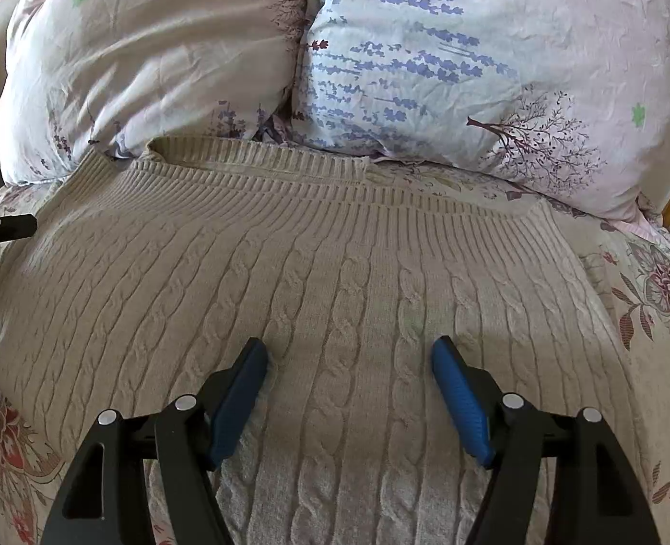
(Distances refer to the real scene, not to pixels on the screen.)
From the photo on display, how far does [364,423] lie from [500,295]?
0.092m

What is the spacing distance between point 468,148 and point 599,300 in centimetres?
15.4

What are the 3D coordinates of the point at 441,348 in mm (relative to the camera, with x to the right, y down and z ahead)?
(39, 28, 102)

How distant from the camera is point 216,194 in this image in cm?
19.1

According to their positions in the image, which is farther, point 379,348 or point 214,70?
point 214,70

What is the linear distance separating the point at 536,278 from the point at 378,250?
3.71 inches

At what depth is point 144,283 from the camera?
121mm

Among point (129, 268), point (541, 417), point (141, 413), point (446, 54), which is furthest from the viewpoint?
point (446, 54)

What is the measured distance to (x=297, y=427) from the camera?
90 millimetres

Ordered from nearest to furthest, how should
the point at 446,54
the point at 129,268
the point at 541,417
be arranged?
the point at 541,417
the point at 129,268
the point at 446,54

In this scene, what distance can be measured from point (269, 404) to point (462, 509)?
80 millimetres

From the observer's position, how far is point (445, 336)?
108 mm

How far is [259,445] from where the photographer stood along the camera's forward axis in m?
0.085

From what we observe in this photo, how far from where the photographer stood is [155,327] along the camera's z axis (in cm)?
10.7

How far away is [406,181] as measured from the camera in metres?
0.221

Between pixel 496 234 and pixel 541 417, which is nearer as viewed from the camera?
pixel 541 417

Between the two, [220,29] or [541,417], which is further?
[220,29]

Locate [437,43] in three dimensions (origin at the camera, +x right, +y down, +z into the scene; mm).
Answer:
(71, -163, 153)

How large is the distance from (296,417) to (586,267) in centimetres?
19.4

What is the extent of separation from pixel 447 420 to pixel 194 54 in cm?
28.1

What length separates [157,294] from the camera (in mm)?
118

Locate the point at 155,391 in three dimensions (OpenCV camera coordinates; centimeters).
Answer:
(-6.9, 4.5, 9.0)

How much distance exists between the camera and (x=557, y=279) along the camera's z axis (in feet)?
0.454
